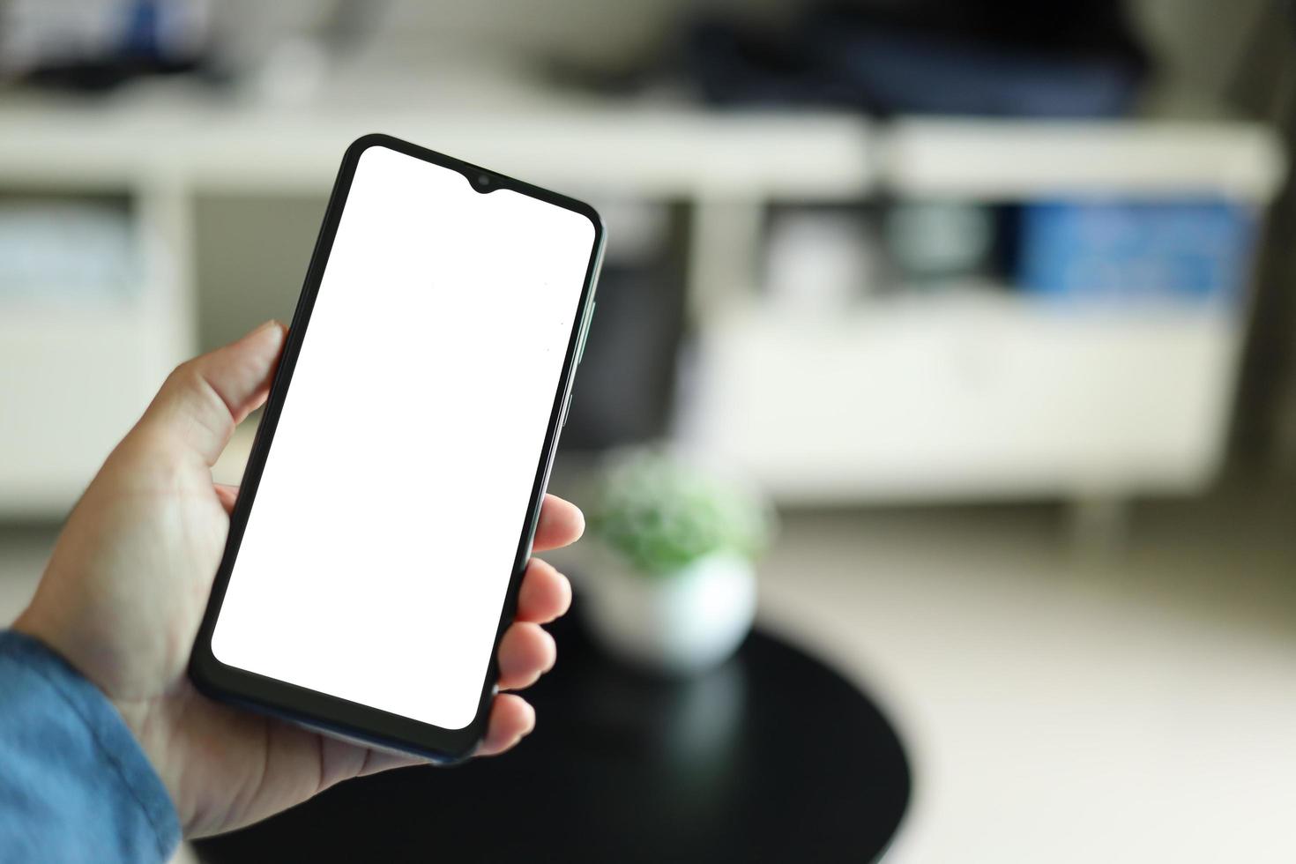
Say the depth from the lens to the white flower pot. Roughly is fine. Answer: From the look of it, the white flower pot is 116 cm from the camera.
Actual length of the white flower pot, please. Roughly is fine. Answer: The real-world length of the white flower pot comes to approximately 10 cm.
